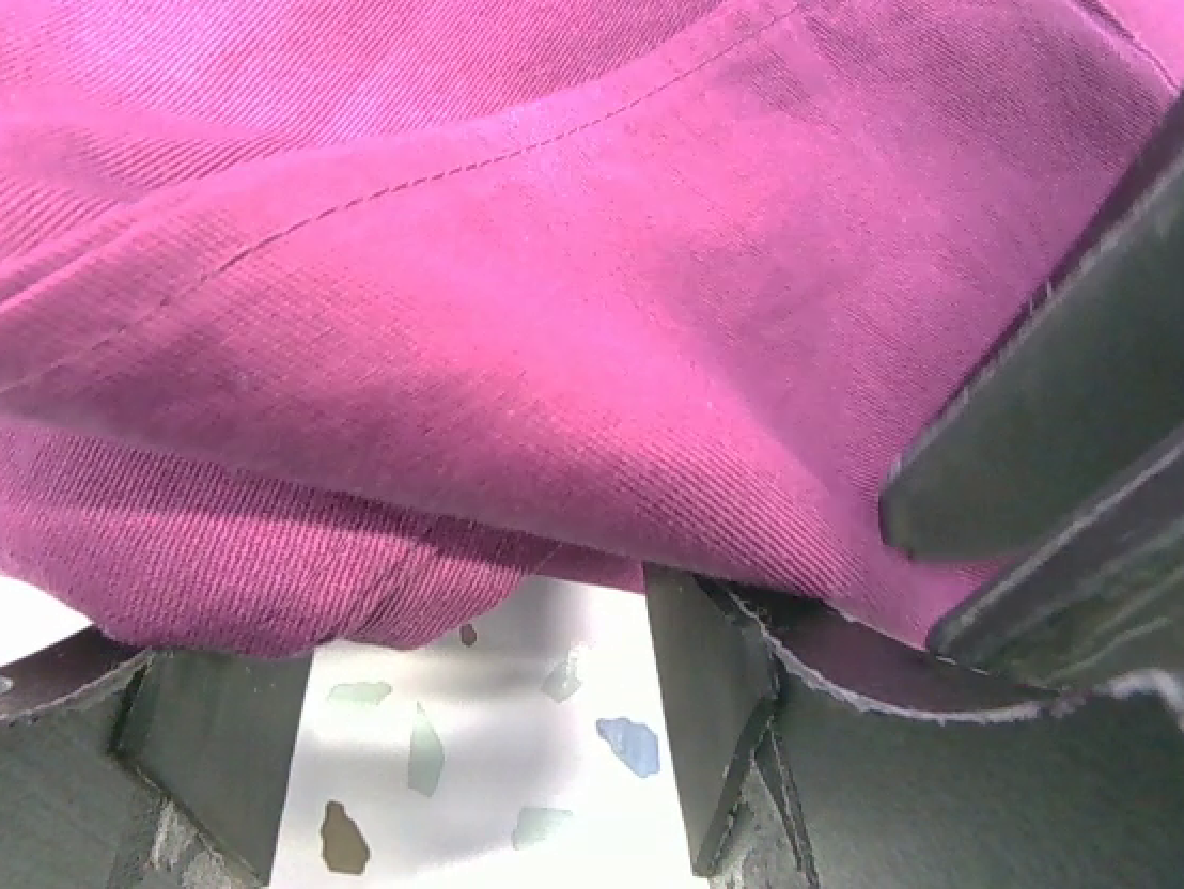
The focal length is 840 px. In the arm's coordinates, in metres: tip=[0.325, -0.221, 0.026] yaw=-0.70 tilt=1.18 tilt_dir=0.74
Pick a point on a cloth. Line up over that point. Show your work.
Cloth: pixel (379, 242)
Going straight down, the gripper lands at: (487, 520)
Offset right in the image ≈ -0.031 m
Offset up in the image ≈ 0.016 m
Image right, in the arm's axes = (cos(yaw), sin(yaw)) = (cos(-0.70), sin(-0.70)) = (0.765, -0.644)
Image up, in the arm's axes = (-sin(yaw), cos(yaw)) = (0.644, 0.765)
Move = offset right · image right + offset up · image up = -0.031 · (0.765, -0.644) + 0.016 · (0.644, 0.765) = (-0.013, 0.032) m
New position = tip + move = (0.325, -0.221) + (-0.013, 0.032) = (0.312, -0.189) m
Distance to move = √((-0.013)² + 0.032²) = 0.035 m
Lined up before the move (within 0.02 m)? 0.035 ≥ 0.02, so no
